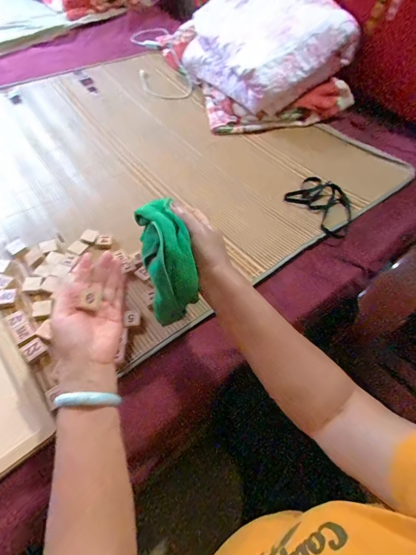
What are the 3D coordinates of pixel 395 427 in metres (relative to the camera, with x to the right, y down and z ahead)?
(0.197, 0.157, 0.307)

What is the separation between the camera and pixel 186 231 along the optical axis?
0.379 metres

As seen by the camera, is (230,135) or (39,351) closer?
(39,351)

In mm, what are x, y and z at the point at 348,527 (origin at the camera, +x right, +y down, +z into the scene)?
(124, 220, 257)

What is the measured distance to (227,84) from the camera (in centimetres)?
87.4

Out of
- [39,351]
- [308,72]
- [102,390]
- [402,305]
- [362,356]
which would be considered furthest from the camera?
[308,72]

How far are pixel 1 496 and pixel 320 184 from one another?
79.5cm

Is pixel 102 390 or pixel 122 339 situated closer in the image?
pixel 102 390

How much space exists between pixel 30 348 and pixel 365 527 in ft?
1.495

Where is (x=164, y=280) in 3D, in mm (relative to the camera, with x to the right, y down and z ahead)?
(-54, 3, 366)

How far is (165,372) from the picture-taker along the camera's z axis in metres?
0.456

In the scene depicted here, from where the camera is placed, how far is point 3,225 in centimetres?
60.3

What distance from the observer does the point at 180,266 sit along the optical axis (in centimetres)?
36.7

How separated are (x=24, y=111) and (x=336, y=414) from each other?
1.055m

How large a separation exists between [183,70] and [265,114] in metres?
0.377

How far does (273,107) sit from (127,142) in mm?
425

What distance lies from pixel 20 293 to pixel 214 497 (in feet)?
1.434

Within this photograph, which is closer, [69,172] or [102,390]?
[102,390]

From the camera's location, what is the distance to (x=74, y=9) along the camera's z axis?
125.0cm

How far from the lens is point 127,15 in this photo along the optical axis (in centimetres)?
129.7

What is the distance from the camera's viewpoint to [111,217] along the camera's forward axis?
644 mm

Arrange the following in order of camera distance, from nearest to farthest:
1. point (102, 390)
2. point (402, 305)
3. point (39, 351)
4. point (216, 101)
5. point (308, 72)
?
1. point (102, 390)
2. point (39, 351)
3. point (402, 305)
4. point (308, 72)
5. point (216, 101)

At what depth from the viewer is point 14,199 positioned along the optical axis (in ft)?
2.222
